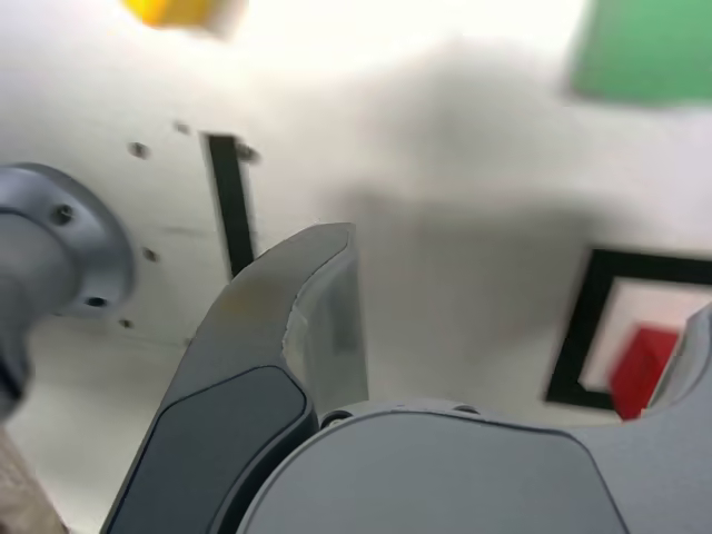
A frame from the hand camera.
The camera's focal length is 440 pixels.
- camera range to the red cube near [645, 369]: 0.204 meters
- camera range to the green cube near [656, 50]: 0.160 meters
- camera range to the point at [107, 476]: 0.431 meters
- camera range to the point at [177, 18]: 0.167 meters
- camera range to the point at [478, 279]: 0.225 meters
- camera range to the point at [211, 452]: 0.064 meters
